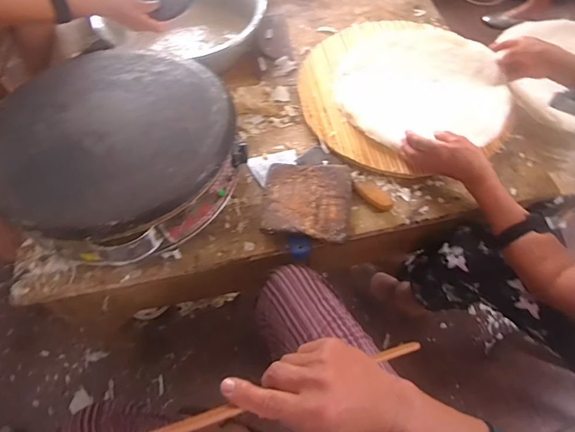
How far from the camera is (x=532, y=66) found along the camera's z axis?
0.82m

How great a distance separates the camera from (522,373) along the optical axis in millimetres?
1017

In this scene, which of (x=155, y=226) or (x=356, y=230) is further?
(x=356, y=230)

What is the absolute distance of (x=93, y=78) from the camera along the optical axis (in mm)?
664

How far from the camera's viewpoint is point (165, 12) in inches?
34.56

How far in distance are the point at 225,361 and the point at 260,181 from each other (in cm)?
56.1

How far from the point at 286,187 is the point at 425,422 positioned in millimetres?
446

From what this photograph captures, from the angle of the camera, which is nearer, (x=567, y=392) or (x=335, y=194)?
(x=335, y=194)

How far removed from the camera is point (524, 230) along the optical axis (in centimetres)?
63.4

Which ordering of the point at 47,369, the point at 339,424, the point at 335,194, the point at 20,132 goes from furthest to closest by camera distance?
1. the point at 47,369
2. the point at 335,194
3. the point at 20,132
4. the point at 339,424

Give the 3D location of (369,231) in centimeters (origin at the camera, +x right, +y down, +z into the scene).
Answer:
(14.1, 2.5, 69.9)

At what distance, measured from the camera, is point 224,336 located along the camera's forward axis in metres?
1.12

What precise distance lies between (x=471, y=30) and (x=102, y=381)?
1.82 m

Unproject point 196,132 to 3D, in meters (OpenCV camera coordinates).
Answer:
(-0.139, -0.129, 0.628)

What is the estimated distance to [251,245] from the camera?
692mm

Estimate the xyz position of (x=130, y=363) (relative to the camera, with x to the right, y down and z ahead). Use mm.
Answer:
(-405, 380, 1107)

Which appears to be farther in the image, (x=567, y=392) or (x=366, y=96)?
(x=567, y=392)

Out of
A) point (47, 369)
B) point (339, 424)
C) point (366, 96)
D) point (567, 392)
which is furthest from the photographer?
point (47, 369)

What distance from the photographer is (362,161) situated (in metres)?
0.77

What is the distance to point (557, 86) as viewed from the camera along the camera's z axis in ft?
2.60

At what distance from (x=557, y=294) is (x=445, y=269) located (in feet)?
0.55

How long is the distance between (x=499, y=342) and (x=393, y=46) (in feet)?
2.57

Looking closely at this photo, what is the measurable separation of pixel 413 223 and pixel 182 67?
48.1 centimetres
